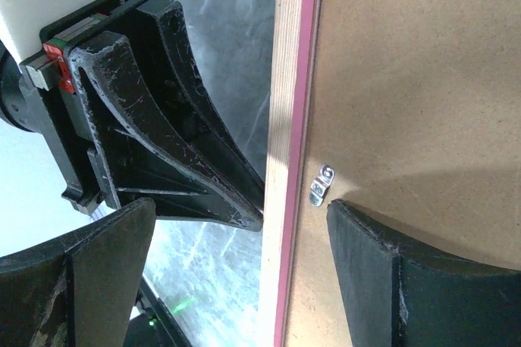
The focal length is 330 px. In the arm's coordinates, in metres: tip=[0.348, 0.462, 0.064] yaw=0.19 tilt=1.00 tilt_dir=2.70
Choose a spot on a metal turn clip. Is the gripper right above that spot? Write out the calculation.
Metal turn clip: at (321, 185)
Going straight down, the gripper lands at: (290, 187)
Offset right in the image: about 0.016 m
Offset up in the image: about 0.006 m
Image right, in the arm's axes = (cos(yaw), sin(yaw)) = (cos(0.19), sin(0.19)) = (0.982, 0.189)
Image up, in the arm's axes = (-sin(yaw), cos(yaw)) = (-0.189, 0.982)
Move = offset right * image right + offset up * image up = 0.016 * (0.982, 0.189) + 0.006 * (-0.189, 0.982) = (0.015, 0.009) m
Target = tip + move = (0.348, 0.462) + (0.015, 0.009) = (0.363, 0.471) m
Length of the move = sqrt(0.015^2 + 0.009^2) = 0.017 m
Lined up (within 0.02 m)? 0.017 < 0.02, so yes
